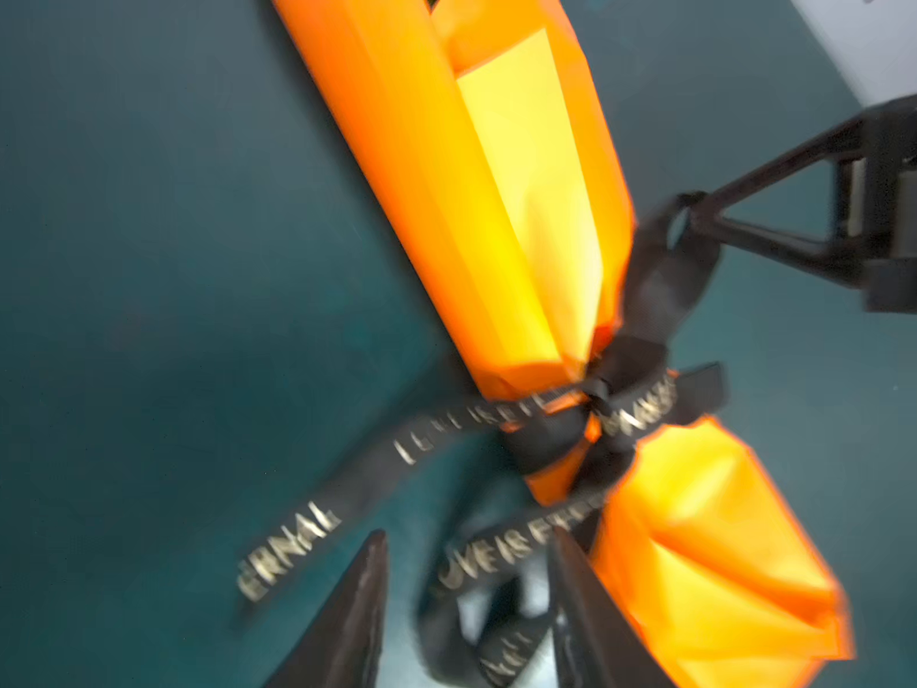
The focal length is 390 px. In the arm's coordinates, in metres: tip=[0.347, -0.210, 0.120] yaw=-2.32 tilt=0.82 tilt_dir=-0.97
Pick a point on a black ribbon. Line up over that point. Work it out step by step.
Black ribbon: pixel (632, 393)
Where the gripper would land: (411, 518)
Offset right in the image ≈ 0.085 m
Offset up in the image ≈ 0.050 m
Image right, in the arm's axes = (cos(yaw), sin(yaw)) = (cos(-2.32), sin(-2.32)) = (-0.681, -0.732)
Image up, in the arm's axes = (-sin(yaw), cos(yaw)) = (0.732, -0.681)
Move = offset right * image right + offset up * image up = 0.085 * (-0.681, -0.732) + 0.050 * (0.732, -0.681) = (-0.021, -0.096) m
Target = tip + move = (0.347, -0.210) + (-0.021, -0.096) = (0.326, -0.306) m
Distance to move = sqrt((-0.021)^2 + (-0.096)^2) = 0.098 m
Lined up before the move (within 0.02 m)? 0.098 >= 0.02, so no
